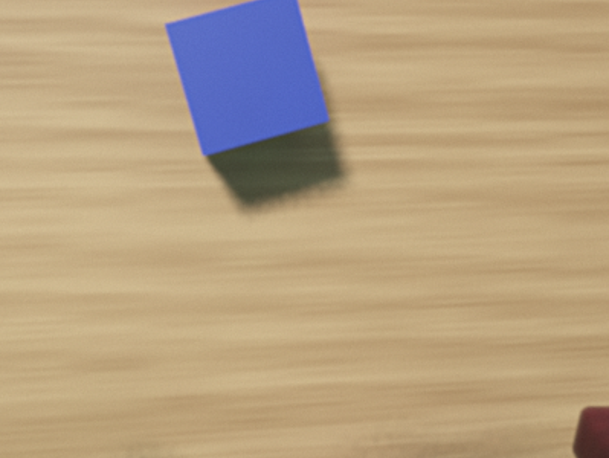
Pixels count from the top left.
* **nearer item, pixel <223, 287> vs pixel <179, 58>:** Pixel <179, 58>
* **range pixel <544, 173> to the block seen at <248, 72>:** 98 mm
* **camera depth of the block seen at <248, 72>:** 167 mm
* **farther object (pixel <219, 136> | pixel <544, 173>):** Pixel <544, 173>
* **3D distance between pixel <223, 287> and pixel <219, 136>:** 53 mm
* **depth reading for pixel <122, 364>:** 202 mm
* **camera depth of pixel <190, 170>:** 198 mm
